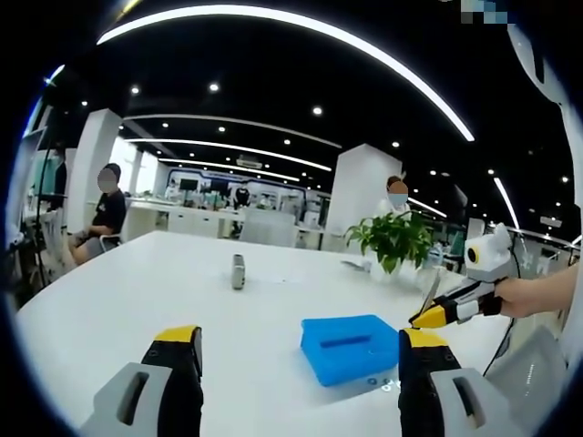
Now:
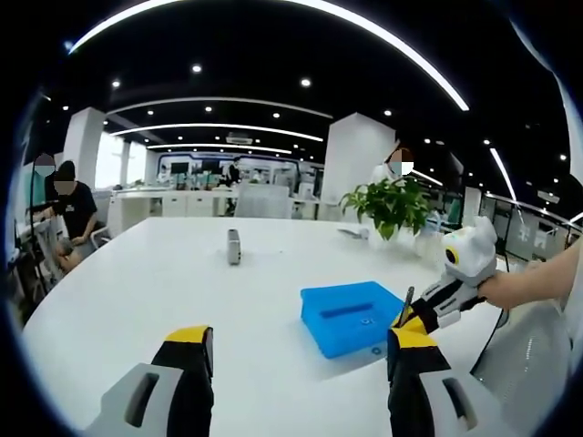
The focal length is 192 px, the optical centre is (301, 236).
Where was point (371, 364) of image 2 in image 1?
[367, 393]
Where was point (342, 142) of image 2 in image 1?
[350, 173]
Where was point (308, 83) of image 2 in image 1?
[319, 111]
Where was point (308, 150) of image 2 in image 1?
[316, 179]
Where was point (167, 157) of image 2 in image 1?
[177, 172]
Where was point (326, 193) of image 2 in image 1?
[331, 223]
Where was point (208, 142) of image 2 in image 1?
[218, 162]
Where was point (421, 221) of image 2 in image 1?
[423, 255]
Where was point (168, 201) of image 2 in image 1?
[175, 217]
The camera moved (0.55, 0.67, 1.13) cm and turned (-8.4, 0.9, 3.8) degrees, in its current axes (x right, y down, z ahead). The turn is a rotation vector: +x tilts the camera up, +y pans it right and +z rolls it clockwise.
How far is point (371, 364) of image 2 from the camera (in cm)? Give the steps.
Match in image 1: (367, 393)
Lens distortion: too large to triangulate
Estimated depth ≈ 21.8 cm
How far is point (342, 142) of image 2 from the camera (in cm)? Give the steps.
Match in image 1: (350, 173)
Lens distortion: too large to triangulate
Estimated depth ≈ 317.2 cm
